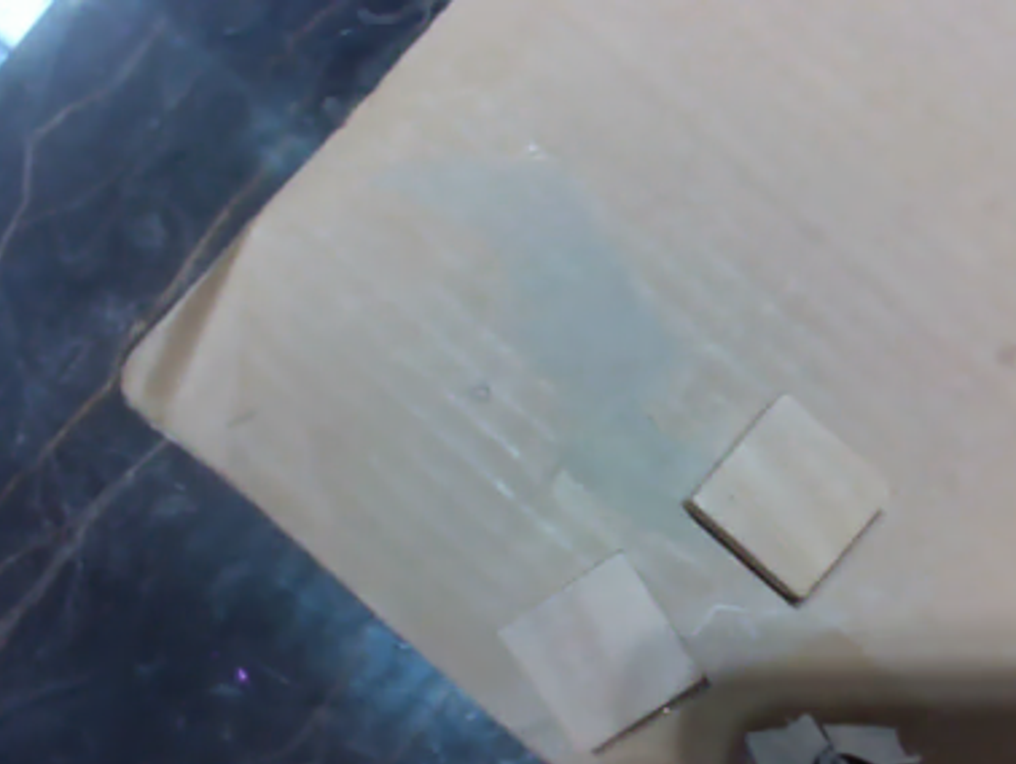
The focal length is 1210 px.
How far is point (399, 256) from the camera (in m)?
0.276
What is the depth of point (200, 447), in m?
0.274
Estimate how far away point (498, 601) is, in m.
0.272
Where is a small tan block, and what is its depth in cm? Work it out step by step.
Pixel: (788, 499)
Endpoints: (741, 555), (840, 441)
Size in pixels = √((840 - 741)² + (555 - 441)²) = 151 px
Physical size ≈ 3.0 cm
Depth = focal length · physical size / size in pixels = 1210 · 3.0 / 151 = 24.0 cm
